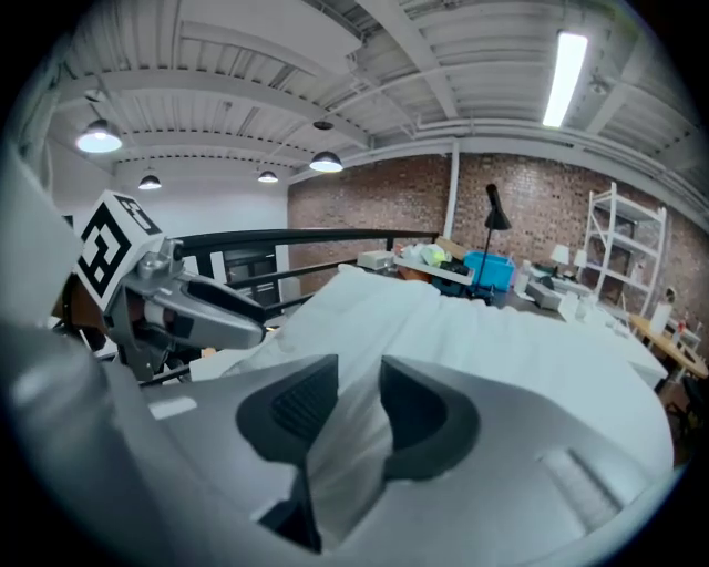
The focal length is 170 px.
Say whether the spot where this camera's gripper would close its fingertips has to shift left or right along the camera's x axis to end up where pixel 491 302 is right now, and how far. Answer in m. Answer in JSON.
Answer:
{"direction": "right", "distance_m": 0.584}

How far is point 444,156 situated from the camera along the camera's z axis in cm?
226.4

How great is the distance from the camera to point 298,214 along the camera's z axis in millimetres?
5458

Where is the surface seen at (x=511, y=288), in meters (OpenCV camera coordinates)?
(0.928, 0.076, 0.792)

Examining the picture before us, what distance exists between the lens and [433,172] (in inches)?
96.81

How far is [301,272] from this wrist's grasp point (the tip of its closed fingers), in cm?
87.0

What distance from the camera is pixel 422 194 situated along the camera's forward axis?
2.689 meters

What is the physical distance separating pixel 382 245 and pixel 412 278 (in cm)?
274.8

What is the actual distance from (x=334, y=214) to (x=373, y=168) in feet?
5.200

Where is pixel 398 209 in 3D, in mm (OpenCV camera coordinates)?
(797, -1282, 3061)

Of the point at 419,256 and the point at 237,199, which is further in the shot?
the point at 237,199

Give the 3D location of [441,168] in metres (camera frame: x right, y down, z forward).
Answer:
(1.426, -1.813, 2.363)

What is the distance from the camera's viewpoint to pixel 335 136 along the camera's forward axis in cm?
308.3

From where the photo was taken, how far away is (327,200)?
437.4 centimetres

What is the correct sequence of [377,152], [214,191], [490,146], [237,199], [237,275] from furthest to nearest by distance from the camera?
[237,275], [237,199], [214,191], [377,152], [490,146]

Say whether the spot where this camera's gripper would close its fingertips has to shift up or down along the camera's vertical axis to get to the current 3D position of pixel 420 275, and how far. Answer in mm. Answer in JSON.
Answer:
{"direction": "up", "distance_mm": 57}

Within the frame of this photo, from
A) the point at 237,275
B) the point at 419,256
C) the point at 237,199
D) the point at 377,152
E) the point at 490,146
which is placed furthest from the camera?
the point at 237,275

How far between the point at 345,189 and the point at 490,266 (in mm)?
3871

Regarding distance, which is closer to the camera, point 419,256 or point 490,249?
point 419,256

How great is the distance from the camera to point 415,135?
2163 millimetres

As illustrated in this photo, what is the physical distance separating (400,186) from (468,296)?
291.0 centimetres

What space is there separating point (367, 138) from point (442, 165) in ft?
5.670

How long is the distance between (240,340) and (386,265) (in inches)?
38.68

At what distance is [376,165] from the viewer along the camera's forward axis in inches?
124.50

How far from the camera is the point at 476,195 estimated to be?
210.0 cm

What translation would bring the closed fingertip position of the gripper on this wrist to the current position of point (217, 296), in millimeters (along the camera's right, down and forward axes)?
(-141, -31, 40)

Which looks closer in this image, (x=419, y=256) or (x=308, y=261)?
(x=419, y=256)
